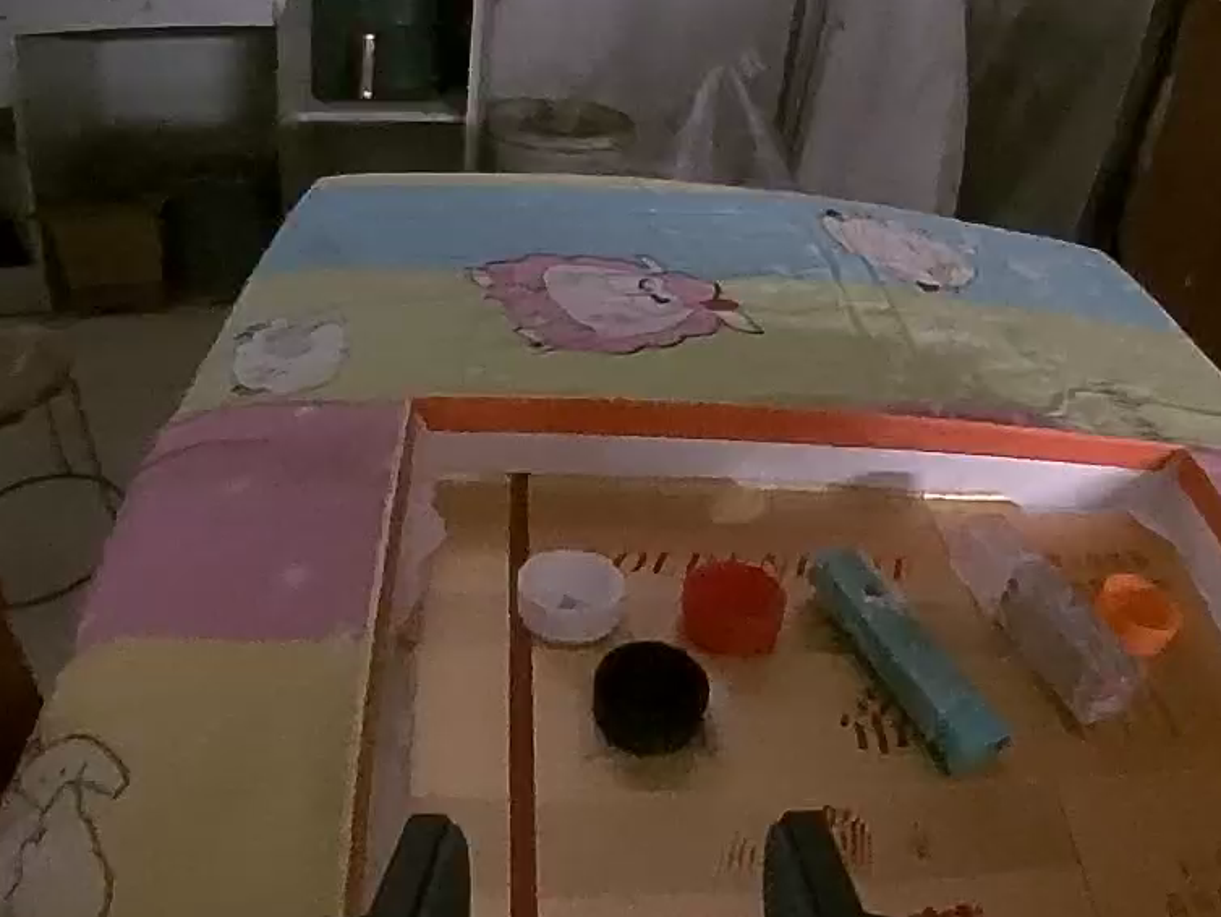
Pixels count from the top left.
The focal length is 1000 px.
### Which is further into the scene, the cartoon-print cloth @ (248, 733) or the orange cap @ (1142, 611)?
the orange cap

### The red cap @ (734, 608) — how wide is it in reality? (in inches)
1.2 in

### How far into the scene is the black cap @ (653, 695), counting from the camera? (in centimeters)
25.6 cm

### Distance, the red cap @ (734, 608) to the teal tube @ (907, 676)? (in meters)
0.053 m

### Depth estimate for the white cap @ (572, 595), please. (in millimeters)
282 mm

